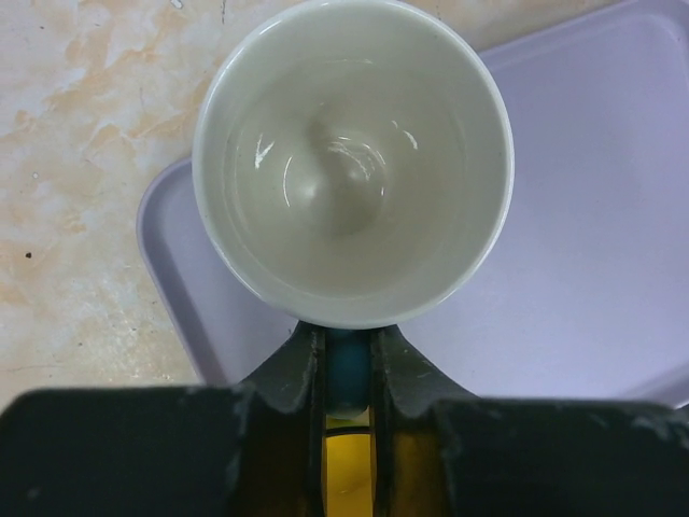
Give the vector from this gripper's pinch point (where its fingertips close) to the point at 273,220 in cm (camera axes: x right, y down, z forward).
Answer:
(-2.7, -3.2, -0.5)

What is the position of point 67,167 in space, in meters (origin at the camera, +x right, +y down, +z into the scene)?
(-0.131, -0.042, 0.192)

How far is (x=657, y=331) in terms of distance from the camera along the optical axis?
0.243 meters

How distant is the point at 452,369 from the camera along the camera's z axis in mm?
228

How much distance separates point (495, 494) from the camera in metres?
0.029

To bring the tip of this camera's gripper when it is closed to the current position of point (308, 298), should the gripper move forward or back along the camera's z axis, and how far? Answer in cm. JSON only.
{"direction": "back", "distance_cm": 3.4}

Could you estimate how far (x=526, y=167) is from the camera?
8.69 inches

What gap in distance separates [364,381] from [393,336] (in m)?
0.018

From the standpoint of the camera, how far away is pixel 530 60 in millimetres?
214

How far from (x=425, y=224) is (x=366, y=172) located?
0.049 metres

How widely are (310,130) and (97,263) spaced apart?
0.124 meters

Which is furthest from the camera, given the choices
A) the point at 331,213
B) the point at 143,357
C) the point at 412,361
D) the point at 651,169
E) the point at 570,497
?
the point at 651,169

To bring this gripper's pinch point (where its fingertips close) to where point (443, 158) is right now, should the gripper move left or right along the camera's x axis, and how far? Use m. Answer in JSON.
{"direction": "right", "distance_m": 0.029}

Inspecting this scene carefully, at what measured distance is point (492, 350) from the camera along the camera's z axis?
23.0cm

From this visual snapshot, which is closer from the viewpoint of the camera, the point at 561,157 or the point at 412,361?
the point at 412,361

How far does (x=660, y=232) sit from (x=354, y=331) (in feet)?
0.699

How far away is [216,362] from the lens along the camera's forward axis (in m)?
0.210

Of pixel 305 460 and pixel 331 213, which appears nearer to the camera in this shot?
pixel 305 460

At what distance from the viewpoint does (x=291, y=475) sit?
0.060 meters

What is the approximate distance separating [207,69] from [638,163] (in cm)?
23.2

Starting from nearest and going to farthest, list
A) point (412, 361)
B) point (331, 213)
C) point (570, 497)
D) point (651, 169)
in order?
point (570, 497) < point (412, 361) < point (331, 213) < point (651, 169)

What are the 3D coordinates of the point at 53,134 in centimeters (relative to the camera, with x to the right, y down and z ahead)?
(-13.6, -5.7, 19.0)

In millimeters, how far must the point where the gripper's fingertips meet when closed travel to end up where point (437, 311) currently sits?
87

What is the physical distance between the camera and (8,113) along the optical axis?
0.611ft

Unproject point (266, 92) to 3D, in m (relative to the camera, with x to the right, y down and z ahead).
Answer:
(-0.024, -0.049, 0.122)

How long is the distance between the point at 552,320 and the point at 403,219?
0.130 m

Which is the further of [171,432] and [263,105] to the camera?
[263,105]
